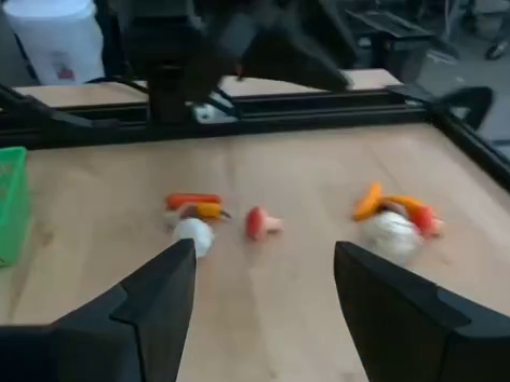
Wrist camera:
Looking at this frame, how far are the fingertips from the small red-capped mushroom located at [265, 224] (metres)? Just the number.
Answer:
0.215
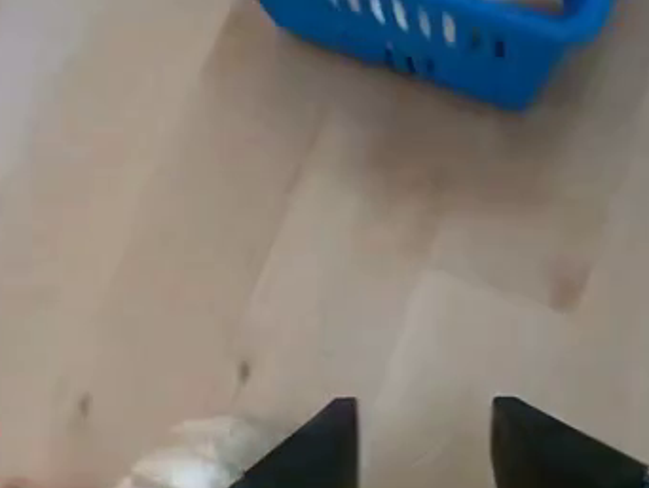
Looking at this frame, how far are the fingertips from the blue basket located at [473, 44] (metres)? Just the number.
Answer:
0.110
